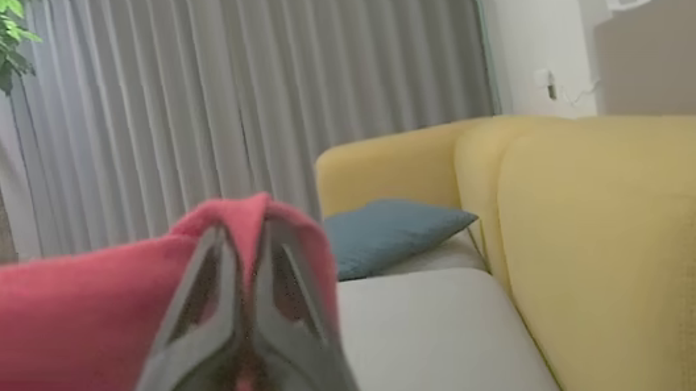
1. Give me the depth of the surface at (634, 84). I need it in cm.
158.7 centimeters
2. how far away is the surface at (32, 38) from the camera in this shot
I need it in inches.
140.2 inches
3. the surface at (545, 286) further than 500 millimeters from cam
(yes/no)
yes
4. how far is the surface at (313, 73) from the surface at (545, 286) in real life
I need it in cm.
295.4 centimeters
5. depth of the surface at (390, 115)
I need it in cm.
387.6 centimeters
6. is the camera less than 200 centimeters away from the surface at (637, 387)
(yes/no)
yes
